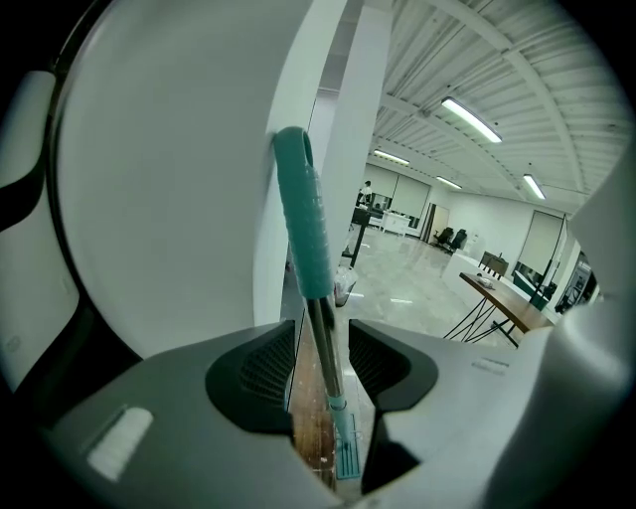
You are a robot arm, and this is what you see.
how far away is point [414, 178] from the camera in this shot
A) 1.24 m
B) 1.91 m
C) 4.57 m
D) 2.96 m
C) 4.57 m
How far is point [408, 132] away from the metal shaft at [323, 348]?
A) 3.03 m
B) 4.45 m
B) 4.45 m
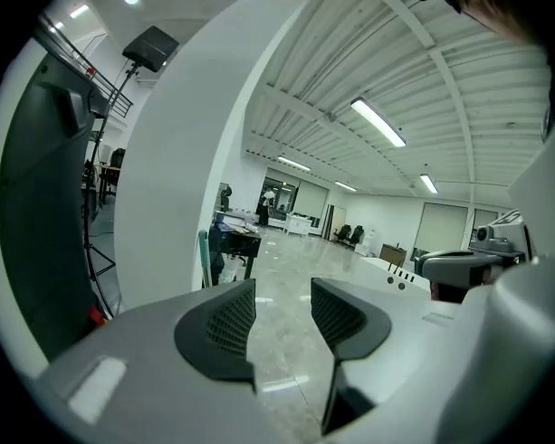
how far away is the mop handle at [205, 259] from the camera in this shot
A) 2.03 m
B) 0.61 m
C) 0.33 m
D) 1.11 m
C) 0.33 m
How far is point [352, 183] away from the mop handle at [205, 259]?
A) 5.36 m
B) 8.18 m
A) 5.36 m
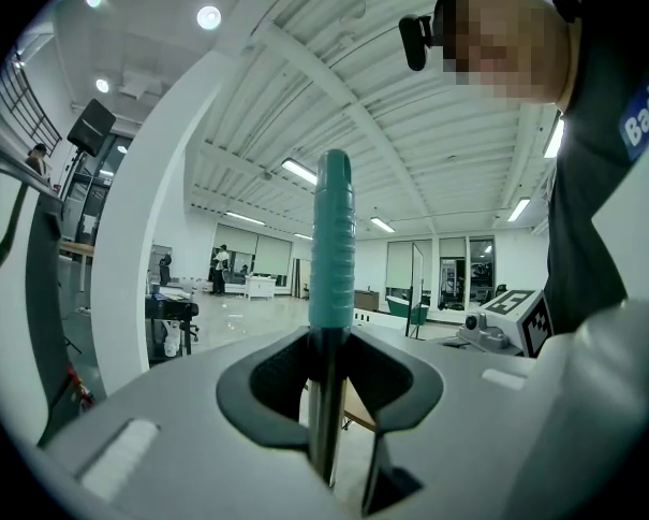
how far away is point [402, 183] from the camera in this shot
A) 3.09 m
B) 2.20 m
B) 2.20 m
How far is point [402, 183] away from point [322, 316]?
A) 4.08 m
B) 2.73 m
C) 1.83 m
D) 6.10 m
B) 2.73 m
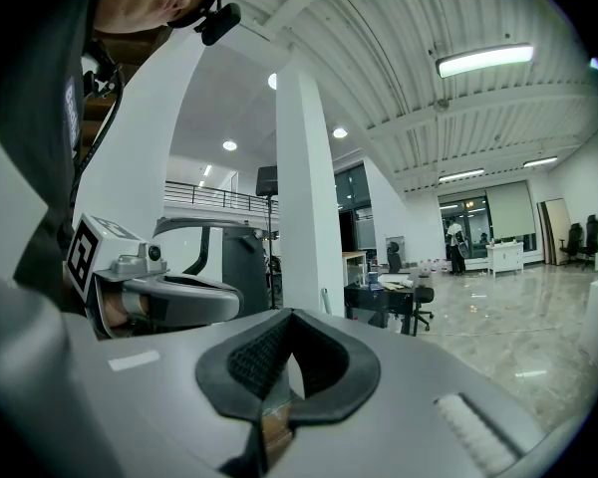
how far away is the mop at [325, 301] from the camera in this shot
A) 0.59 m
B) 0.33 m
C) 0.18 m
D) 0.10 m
A) 0.59 m
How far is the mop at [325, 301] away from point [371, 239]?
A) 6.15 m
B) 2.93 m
A) 6.15 m
